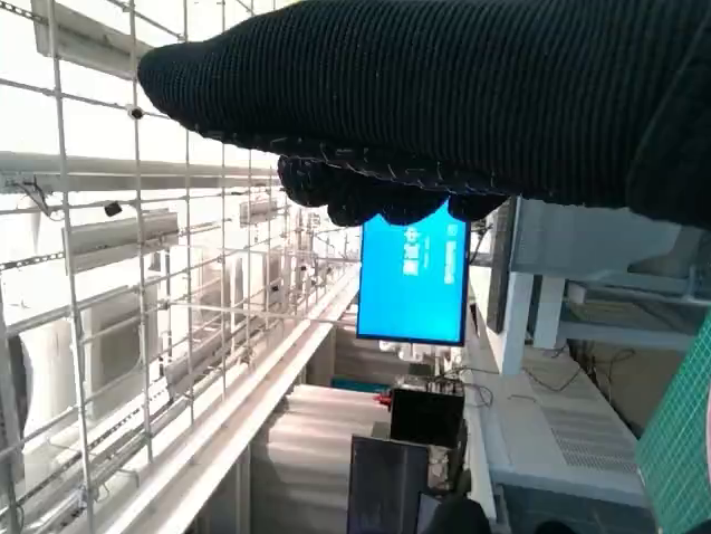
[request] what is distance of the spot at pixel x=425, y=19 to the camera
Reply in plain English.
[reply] Looks like 5.8 centimetres.
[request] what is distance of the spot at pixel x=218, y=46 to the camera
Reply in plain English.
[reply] Looks like 7.0 centimetres.
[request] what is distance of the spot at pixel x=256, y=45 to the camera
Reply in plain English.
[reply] Looks like 6.7 centimetres.
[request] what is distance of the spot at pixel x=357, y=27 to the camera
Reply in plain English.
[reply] Looks like 6.0 centimetres.
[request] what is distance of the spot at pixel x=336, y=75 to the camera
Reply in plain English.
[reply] Looks like 6.2 centimetres.
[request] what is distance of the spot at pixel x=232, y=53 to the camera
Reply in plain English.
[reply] Looks like 6.8 centimetres.
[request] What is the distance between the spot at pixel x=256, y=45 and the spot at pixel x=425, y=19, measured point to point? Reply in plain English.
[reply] That's roughly 2.6 centimetres.
